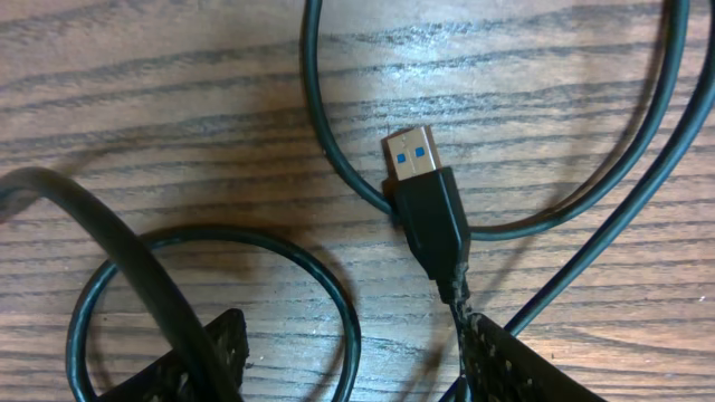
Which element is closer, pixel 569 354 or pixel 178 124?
pixel 178 124

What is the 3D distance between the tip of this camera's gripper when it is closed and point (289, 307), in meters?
0.029

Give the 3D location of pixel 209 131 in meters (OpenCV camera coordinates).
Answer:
(-0.042, -0.020, 0.101)

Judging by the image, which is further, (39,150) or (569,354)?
(569,354)

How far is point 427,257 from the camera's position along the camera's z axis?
10.1 centimetres

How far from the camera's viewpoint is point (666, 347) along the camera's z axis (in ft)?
0.428

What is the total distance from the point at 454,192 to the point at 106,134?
0.096 m

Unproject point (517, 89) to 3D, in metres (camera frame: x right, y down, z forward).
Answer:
(0.046, -0.033, 0.105)

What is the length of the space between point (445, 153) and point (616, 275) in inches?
2.94

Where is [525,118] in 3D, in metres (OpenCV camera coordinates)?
(0.049, -0.025, 0.107)

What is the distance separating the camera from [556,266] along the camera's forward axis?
119mm

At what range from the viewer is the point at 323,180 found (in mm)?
106

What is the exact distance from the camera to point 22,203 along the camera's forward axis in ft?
0.332

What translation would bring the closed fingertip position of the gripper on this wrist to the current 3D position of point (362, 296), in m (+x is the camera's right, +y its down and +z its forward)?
(0.002, -0.003, 0.021)

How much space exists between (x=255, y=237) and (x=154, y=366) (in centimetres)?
4.8

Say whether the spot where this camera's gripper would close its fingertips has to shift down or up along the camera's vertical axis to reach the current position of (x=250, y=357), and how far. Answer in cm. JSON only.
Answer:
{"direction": "down", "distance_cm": 1.7}

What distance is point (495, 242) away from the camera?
115mm

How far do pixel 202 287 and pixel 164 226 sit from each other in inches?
0.86

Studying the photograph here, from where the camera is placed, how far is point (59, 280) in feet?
0.352

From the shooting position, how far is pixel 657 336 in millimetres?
129

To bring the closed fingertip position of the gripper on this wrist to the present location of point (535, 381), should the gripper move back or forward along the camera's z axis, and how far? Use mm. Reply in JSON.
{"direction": "back", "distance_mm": 35}

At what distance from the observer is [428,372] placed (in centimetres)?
12.5

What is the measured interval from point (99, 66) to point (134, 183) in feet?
0.105

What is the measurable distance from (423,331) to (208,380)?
77 mm

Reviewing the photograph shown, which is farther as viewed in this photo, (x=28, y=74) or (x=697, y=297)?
(x=697, y=297)
